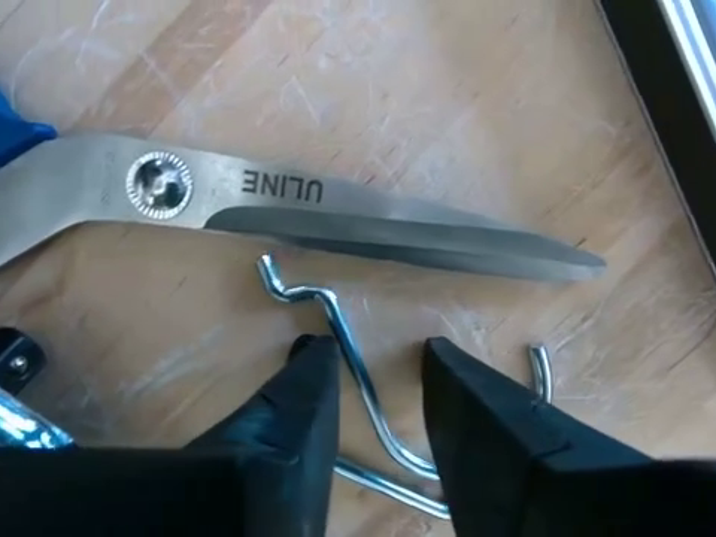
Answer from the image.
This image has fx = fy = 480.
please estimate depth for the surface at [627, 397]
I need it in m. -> Approximately 0.105m.
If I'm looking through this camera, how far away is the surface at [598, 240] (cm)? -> Roughly 9.8cm.
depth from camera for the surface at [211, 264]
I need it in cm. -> 8.7cm.
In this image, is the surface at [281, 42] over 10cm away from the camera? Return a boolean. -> false
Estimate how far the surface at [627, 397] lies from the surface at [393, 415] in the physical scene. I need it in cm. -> Best guess: 5.1cm.
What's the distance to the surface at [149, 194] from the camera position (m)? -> Approximately 0.081m.
